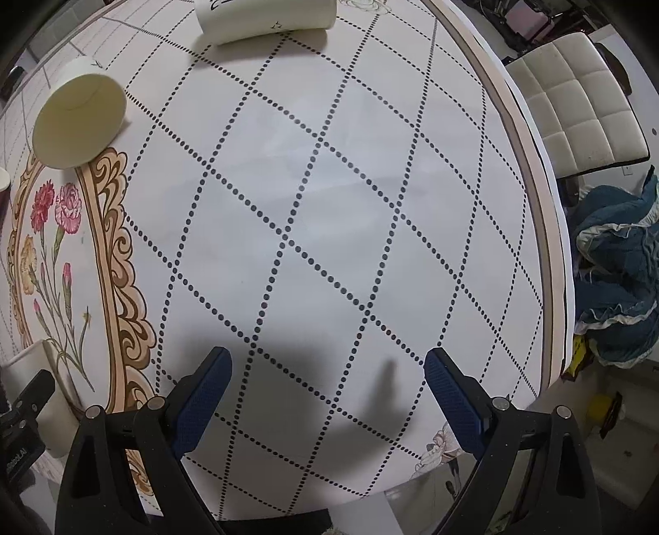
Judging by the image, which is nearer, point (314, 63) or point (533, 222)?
point (314, 63)

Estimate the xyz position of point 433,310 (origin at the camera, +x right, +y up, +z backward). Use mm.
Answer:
(68, -19, -152)

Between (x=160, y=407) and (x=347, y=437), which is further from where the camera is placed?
(x=347, y=437)

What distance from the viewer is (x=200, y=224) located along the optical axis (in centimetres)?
12.8

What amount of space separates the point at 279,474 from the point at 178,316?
0.435ft

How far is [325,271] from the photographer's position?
140mm

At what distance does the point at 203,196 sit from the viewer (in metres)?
0.127

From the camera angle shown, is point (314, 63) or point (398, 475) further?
point (398, 475)

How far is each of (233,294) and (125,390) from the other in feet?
0.378

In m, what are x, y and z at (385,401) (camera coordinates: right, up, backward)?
(0.038, -0.080, -0.152)

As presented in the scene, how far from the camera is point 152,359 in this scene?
12.7cm

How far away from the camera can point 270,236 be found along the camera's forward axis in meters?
0.135

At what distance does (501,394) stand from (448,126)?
0.226m

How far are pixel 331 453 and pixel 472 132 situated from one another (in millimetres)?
262

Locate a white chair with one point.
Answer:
[577,103]

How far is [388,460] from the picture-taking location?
156mm

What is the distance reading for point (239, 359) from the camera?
136mm

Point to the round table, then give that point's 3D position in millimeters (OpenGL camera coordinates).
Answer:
(329, 205), at (1, 42, -138)

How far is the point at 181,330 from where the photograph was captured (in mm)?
130
